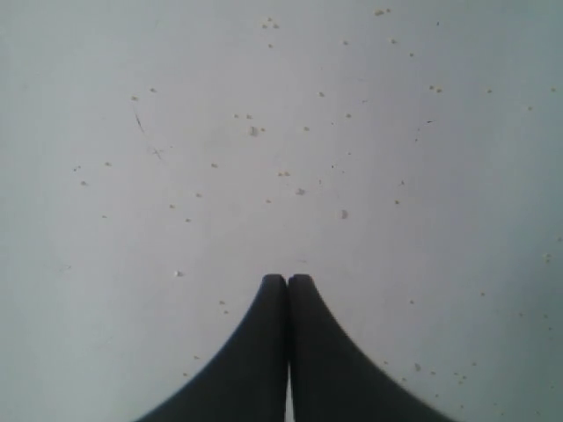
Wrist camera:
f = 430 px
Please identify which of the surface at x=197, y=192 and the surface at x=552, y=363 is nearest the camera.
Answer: The surface at x=197, y=192.
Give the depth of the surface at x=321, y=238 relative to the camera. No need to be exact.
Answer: 22 centimetres.
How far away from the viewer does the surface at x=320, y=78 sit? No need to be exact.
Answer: 20 centimetres.
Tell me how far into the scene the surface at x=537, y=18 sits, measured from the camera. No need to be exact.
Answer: 21 centimetres.
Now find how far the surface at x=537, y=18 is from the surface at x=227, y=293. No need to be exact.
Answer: 20 centimetres.
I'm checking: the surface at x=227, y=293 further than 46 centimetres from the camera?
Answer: No.
